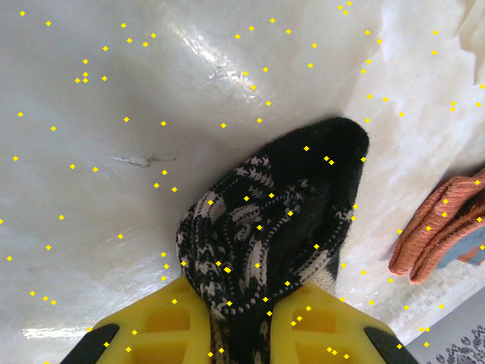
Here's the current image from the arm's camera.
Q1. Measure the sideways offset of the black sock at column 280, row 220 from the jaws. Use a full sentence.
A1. The side offset from the fingertips to the black sock at column 280, row 220 works out to 1.1 centimetres to the right.

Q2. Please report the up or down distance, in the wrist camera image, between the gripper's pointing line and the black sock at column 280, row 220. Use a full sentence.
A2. In the wrist camera image, the vertical offset of the black sock at column 280, row 220 from the gripper's pointing line is 2.7 centimetres up.

